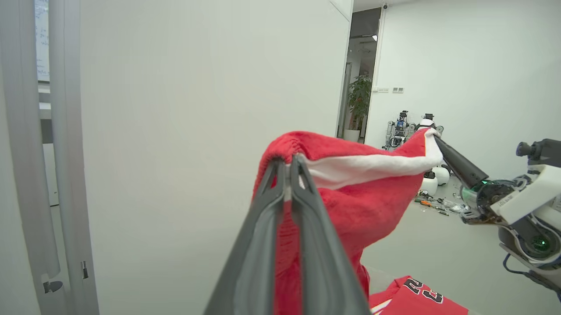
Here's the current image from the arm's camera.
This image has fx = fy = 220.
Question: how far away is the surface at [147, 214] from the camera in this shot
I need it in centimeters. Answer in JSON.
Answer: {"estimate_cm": 44.0}

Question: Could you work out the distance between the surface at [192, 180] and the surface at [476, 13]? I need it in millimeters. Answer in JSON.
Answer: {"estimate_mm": 3957}

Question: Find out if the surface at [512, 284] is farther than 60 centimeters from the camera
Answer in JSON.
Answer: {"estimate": true}

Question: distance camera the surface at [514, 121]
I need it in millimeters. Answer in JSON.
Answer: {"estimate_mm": 2531}

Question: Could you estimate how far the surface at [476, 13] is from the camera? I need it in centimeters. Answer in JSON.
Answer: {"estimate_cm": 264.2}

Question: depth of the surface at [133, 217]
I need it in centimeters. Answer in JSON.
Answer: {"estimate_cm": 42.0}

